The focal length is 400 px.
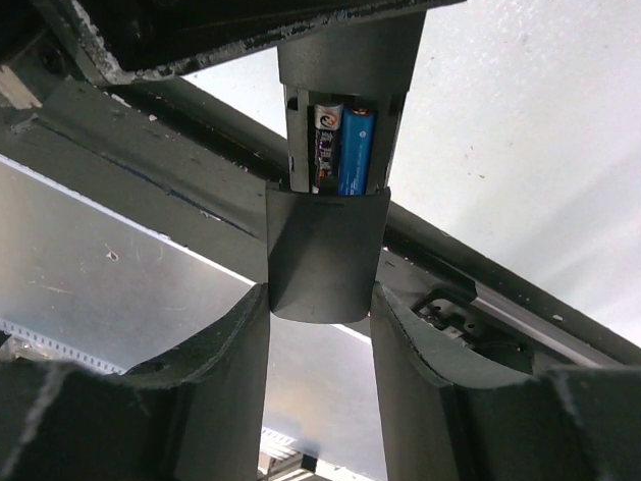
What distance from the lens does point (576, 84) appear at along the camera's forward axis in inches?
9.03

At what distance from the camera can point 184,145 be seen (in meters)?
0.309

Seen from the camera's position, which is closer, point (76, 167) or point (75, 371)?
point (75, 371)

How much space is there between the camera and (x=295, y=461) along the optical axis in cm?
74.6

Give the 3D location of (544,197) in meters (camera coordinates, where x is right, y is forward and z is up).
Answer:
(0.162, 0.284, 0.031)

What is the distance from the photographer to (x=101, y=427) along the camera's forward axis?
0.126ft

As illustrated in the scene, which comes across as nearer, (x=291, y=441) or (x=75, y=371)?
(x=75, y=371)

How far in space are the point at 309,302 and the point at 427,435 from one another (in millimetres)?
87

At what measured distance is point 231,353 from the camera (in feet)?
0.266

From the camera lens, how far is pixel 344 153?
0.377 ft

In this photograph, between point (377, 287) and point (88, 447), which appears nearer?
point (88, 447)

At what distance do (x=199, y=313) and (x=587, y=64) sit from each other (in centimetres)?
42.6

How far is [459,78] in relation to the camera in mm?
241

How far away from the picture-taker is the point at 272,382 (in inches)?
22.24

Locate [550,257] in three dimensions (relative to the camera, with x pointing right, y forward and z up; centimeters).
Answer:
(18.7, 31.9, -1.4)

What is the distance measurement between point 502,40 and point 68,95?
0.301m

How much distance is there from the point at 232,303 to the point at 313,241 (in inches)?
13.11

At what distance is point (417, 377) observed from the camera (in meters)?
0.067

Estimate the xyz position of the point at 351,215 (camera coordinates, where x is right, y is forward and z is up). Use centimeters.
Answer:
(0.9, 12.4, 0.8)

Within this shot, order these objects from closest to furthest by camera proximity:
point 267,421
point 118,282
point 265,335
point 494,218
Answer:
point 265,335
point 494,218
point 118,282
point 267,421

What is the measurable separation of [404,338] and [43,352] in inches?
28.77

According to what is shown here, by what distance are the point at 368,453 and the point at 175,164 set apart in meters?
0.592

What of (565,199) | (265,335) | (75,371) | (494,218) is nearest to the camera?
(75,371)
